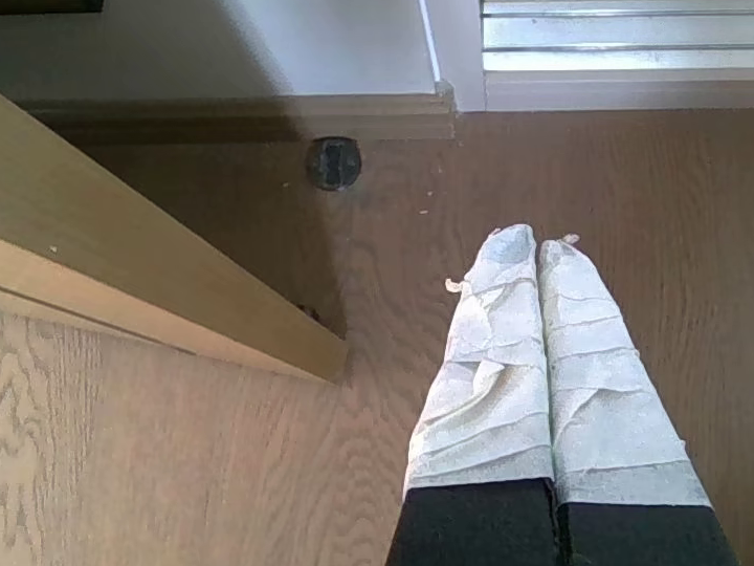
Say the depth of the light wooden panel at pixel (36, 231).
[A] 24.7cm
[B] 36.8cm

A

10cm wide hole, the small round dark fitting at pixel (335, 161) pass or not
[A] No
[B] Yes

B

